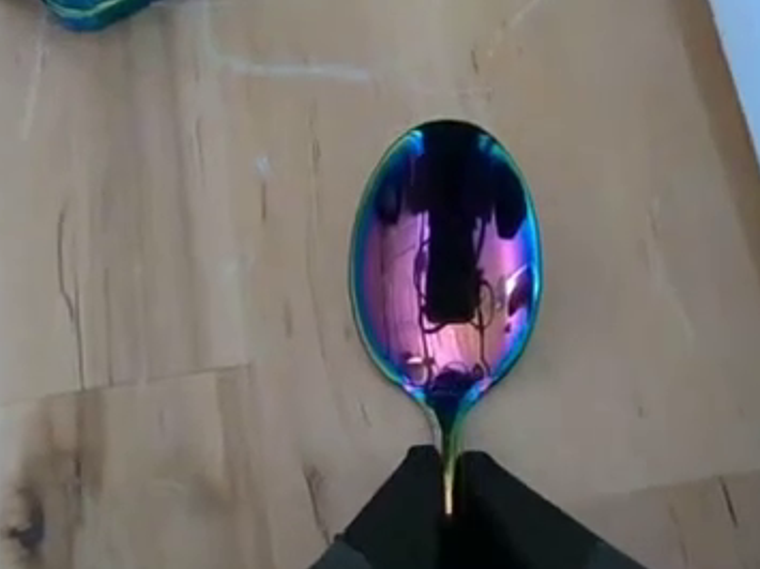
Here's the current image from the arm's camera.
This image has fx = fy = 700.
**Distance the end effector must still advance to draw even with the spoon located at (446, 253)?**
1.0cm.

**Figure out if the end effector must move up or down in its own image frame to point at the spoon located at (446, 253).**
Up.

